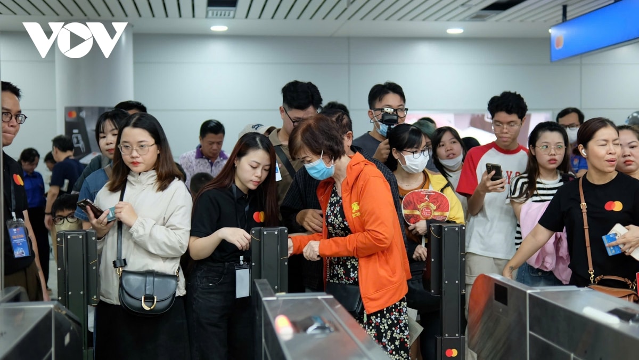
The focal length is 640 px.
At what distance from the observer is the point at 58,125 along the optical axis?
7465mm

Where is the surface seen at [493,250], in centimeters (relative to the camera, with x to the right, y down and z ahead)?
(108, 44, 400)

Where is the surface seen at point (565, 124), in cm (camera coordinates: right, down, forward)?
(232, -53, 607)

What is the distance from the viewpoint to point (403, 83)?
900 cm

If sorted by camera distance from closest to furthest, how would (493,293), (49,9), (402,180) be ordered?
1. (493,293)
2. (402,180)
3. (49,9)

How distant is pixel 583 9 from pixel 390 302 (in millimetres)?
5746

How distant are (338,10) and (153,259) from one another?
5.01 m

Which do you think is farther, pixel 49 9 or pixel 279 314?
pixel 49 9

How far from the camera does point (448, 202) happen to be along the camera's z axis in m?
3.57

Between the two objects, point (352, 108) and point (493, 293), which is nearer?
point (493, 293)

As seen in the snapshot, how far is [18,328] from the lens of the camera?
2.02m

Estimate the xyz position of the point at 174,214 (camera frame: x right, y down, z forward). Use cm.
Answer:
(-67, 16, 296)

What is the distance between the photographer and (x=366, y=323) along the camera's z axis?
2883 mm

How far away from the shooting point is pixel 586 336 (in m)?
2.15

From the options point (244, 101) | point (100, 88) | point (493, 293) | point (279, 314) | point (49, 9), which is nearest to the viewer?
point (279, 314)

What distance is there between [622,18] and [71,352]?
533 centimetres

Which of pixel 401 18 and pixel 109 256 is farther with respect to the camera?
pixel 401 18

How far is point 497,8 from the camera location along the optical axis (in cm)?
736

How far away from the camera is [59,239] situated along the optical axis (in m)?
2.78

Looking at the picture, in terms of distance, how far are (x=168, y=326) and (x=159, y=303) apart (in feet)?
0.63

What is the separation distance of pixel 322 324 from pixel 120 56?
20.8 ft

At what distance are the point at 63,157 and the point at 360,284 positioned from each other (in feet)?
14.3

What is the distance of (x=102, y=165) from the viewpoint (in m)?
4.06
